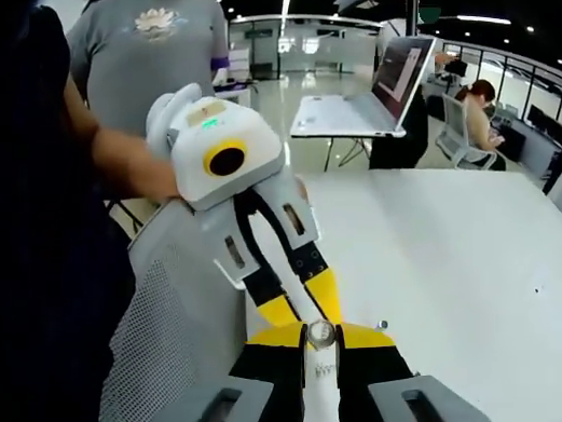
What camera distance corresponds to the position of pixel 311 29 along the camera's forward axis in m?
3.901

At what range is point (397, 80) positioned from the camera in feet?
1.567

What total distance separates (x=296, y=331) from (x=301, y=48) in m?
5.590

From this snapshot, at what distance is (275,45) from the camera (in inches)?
165.55

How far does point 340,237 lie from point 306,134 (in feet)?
0.788

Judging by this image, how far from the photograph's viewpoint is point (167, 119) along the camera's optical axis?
12.5 centimetres

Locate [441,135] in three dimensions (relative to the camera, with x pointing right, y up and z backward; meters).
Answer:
(1.451, 0.737, -1.651)

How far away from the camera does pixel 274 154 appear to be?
14.7 cm

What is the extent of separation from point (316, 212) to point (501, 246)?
0.461m

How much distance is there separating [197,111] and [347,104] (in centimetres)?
62.6

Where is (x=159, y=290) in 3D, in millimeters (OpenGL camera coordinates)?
(-143, -87, -224)

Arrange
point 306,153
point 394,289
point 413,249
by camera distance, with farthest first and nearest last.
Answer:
point 306,153, point 413,249, point 394,289

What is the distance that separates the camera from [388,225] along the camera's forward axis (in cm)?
43.4

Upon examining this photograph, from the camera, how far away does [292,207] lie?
0.165m

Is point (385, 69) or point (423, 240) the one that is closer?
point (423, 240)

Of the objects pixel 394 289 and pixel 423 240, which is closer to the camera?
pixel 394 289

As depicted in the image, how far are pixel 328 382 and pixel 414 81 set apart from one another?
0.587 m

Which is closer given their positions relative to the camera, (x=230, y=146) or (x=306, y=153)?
(x=230, y=146)

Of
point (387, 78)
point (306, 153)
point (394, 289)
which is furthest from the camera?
point (306, 153)

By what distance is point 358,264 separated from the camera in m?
0.365

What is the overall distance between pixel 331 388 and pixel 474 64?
606.5 centimetres

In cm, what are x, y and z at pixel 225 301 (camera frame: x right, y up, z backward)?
(-8.8, -13.7, -32.6)

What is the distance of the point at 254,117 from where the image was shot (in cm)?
12.0
